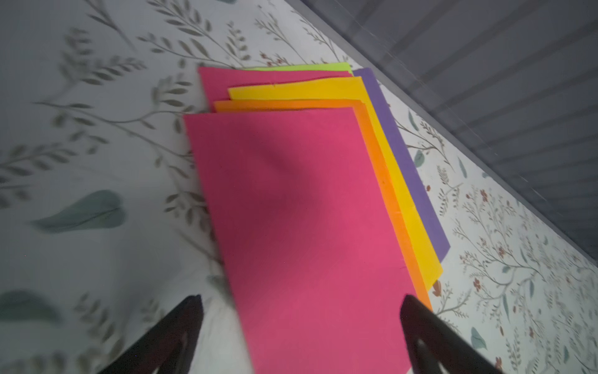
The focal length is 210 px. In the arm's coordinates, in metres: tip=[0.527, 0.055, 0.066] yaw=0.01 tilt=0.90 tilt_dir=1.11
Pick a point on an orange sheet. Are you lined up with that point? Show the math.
Orange sheet: pixel (235, 105)
Spot straight below the gripper: (265, 292)
Gap right in the picture ≈ -0.029 m
Gap up in the picture ≈ 0.114 m
Picture right, in the arm's axes = (cos(yaw), sin(yaw)) = (cos(0.01), sin(0.01)) = (1.000, 0.010)
Picture up, in the arm's axes = (-sin(yaw), cos(yaw)) = (-0.010, 1.000)
Move = gap right · picture right + gap up · picture up = -0.029 · (1.000, 0.010) + 0.114 · (-0.010, 1.000) = (-0.030, 0.114) m
Goal = tip + move = (0.527, 0.055) + (-0.030, 0.114) = (0.497, 0.169) m
Length of the move = √((-0.030)² + 0.114²) = 0.118 m
Lined up (within 0.02 m)? 0.118 ≥ 0.02, so no
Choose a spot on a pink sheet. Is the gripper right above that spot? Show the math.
Pink sheet: pixel (318, 274)
Spot straight below the gripper: (265, 292)
Gap right in the picture ≈ 0.039 m
Gap up in the picture ≈ 0.008 m
Picture right, in the arm's axes = (cos(yaw), sin(yaw)) = (cos(0.01), sin(0.01)) = (1.000, 0.010)
Picture up, in the arm's axes = (-sin(yaw), cos(yaw)) = (-0.010, 1.000)
Move = gap right · picture right + gap up · picture up = 0.039 · (1.000, 0.010) + 0.008 · (-0.010, 1.000) = (0.039, 0.008) m
Goal = tip + move = (0.527, 0.055) + (0.039, 0.008) = (0.566, 0.063) m
Length of the move = √(0.039² + 0.008²) = 0.040 m
Lined up (within 0.02 m)? 0.040 ≥ 0.02, so no
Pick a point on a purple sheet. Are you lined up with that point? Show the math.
Purple sheet: pixel (418, 192)
Spot straight below the gripper: (265, 292)
Gap right in the picture ≈ 0.171 m
Gap up in the picture ≈ 0.081 m
Picture right, in the arm's axes = (cos(yaw), sin(yaw)) = (cos(0.01), sin(0.01)) = (1.000, 0.010)
Picture up, in the arm's axes = (-sin(yaw), cos(yaw)) = (-0.010, 1.000)
Move = gap right · picture right + gap up · picture up = 0.171 · (1.000, 0.010) + 0.081 · (-0.010, 1.000) = (0.170, 0.083) m
Goal = tip + move = (0.527, 0.055) + (0.170, 0.083) = (0.697, 0.138) m
Length of the move = √(0.170² + 0.083²) = 0.189 m
Lined up (within 0.02 m)? 0.189 ≥ 0.02, so no
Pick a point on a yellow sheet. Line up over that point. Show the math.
Yellow sheet: pixel (333, 87)
Spot straight below the gripper: (265, 292)
Gap right in the picture ≈ 0.058 m
Gap up in the picture ≈ 0.162 m
Picture right, in the arm's axes = (cos(yaw), sin(yaw)) = (cos(0.01), sin(0.01)) = (1.000, 0.010)
Picture up, in the arm's axes = (-sin(yaw), cos(yaw)) = (-0.010, 1.000)
Move = gap right · picture right + gap up · picture up = 0.058 · (1.000, 0.010) + 0.162 · (-0.010, 1.000) = (0.056, 0.163) m
Goal = tip + move = (0.527, 0.055) + (0.056, 0.163) = (0.583, 0.218) m
Length of the move = √(0.056² + 0.163²) = 0.172 m
Lined up to begin with (within 0.02 m)? 0.172 ≥ 0.02, so no
